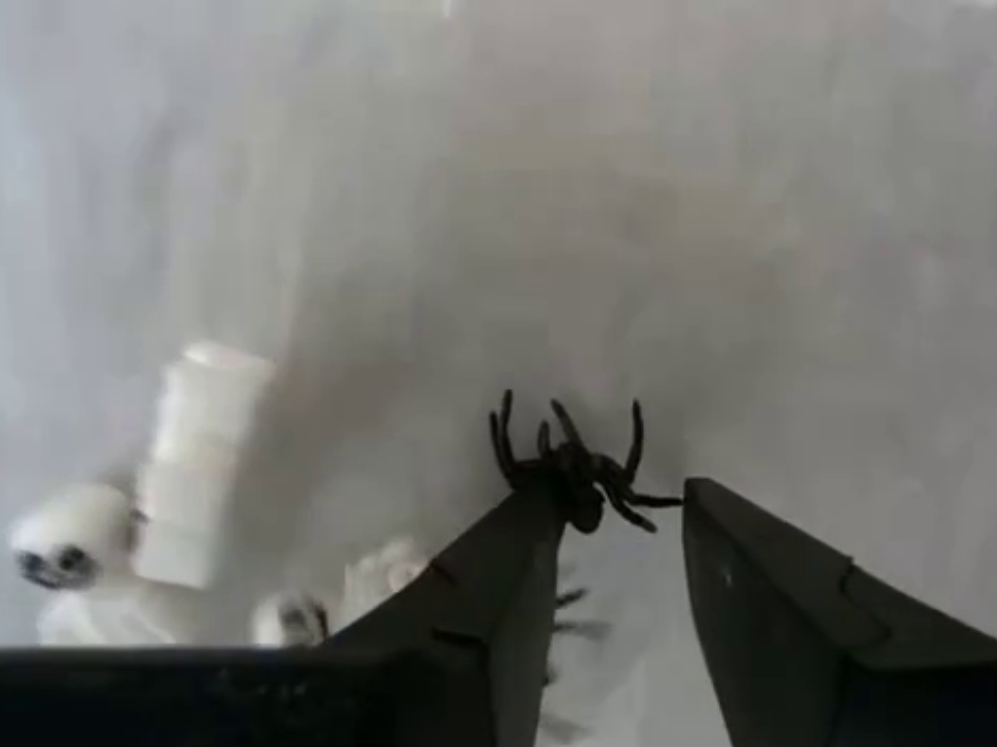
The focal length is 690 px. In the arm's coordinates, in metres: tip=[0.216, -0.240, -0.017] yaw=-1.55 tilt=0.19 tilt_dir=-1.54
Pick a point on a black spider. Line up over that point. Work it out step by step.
Black spider: at (570, 462)
Going straight down, the gripper lands at: (617, 507)
Gap right in the image ~ -0.011 m
Gap up in the image ~ 0.016 m
Image right, in the arm's axes = (cos(yaw), sin(yaw)) = (cos(-1.55), sin(-1.55)) = (0.021, -1.000)
Image up, in the arm's axes = (-sin(yaw), cos(yaw)) = (1.000, 0.021)
Move = gap right * image right + gap up * image up = -0.011 * (0.021, -1.000) + 0.016 * (1.000, 0.021) = (0.016, 0.011) m
Target = tip + move = (0.216, -0.240) + (0.016, 0.011) = (0.232, -0.229) m
Length of the move = sqrt(0.016**2 + 0.011**2) = 0.019 m
Lined up already (within 0.02 m)? 0.019 < 0.02, so yes
